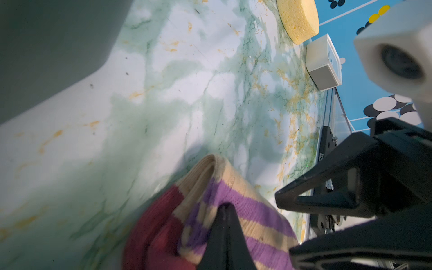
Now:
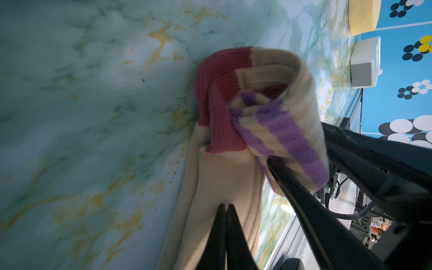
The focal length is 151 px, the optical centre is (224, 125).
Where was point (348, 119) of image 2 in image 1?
[327, 126]
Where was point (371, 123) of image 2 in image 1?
[355, 110]
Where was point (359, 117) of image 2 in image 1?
[341, 109]
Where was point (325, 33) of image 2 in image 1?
[260, 71]
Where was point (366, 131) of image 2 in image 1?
[353, 118]
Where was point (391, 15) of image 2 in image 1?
[331, 6]
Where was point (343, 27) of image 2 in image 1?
[283, 45]
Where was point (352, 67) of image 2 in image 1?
[311, 74]
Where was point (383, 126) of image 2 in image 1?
[367, 109]
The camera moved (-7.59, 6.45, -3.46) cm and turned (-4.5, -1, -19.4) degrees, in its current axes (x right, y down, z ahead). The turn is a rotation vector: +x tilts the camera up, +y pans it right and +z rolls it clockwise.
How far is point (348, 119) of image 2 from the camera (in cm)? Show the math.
Same point in image 1: (327, 126)
Lens distortion: small
Without the rotation = (327, 126) rotated by (4.5, 1, 19.4) degrees = (326, 149)
Disparity in y = 149 − 119 = 30 px
Pixels from centre = 149 − 125 = 24 px
Depth = (focal length × move down − pixels from centre × move ahead) ÷ disparity = (151 × 6.45 − 24 × (-3.46)) ÷ 30 = (973.95 − (-83.04)) ÷ 30 = 1056.99 ÷ 30 = 35.2 cm
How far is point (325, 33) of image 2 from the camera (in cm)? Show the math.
Same point in image 1: (260, 71)
Lens distortion: small, but non-square pixels can throw off triangulation
Depth ≈ 21.4 cm
